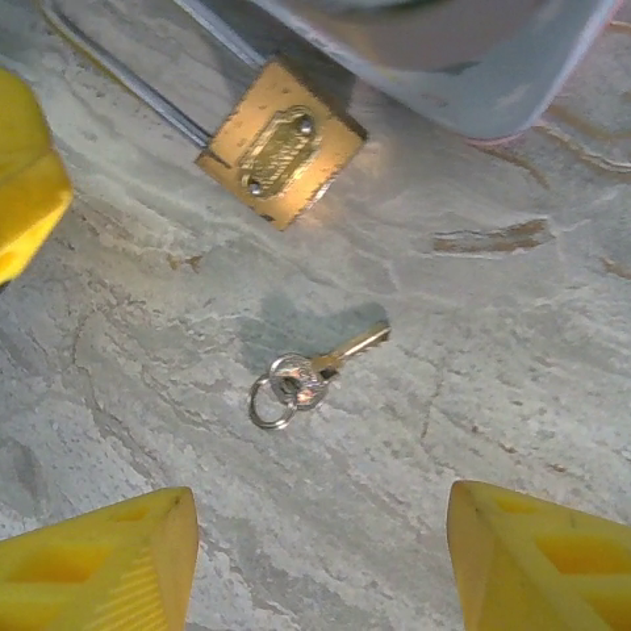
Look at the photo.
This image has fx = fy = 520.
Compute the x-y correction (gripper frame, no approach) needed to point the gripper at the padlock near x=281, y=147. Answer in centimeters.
You'd move 1 cm to the left and 6 cm up.
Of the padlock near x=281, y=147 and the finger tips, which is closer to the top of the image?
The padlock near x=281, y=147 is nearer the top of the image than the finger tips.
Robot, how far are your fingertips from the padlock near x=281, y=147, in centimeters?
It's 7 cm.
